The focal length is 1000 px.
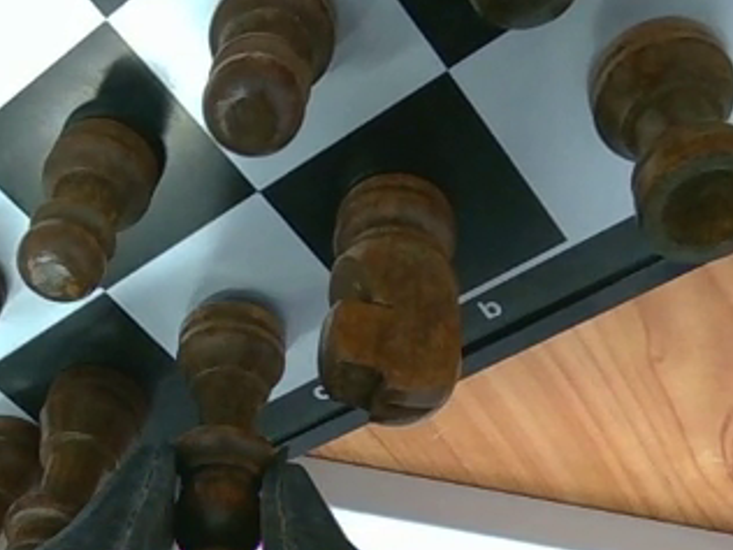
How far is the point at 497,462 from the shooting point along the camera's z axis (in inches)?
7.69

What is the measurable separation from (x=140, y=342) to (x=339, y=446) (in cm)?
5.3

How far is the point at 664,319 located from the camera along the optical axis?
17.3 centimetres

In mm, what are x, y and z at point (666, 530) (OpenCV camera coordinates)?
(59, 51, 201)

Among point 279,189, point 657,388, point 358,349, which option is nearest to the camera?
point 358,349

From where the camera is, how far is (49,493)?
0.482 feet

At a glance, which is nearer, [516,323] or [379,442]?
[516,323]

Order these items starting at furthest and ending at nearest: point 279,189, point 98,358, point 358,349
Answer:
point 98,358 → point 279,189 → point 358,349

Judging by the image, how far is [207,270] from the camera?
151 millimetres

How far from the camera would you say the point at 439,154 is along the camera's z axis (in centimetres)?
13.8

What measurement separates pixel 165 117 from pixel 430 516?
0.10m

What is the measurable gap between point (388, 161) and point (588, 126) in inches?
1.04

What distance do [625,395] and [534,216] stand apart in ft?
0.18

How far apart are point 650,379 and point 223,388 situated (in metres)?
0.08

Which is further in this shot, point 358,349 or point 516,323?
point 516,323

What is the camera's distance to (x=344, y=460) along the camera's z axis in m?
0.20

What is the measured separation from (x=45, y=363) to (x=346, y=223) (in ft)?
0.20

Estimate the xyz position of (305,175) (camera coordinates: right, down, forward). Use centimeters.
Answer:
(-0.9, -1.4, 14.1)

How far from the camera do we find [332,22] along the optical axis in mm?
124

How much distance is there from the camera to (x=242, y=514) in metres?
0.13

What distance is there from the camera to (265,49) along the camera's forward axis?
0.11m

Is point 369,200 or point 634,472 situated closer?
point 369,200

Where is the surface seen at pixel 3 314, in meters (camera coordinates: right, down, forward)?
(-0.059, 0.006, 0.158)
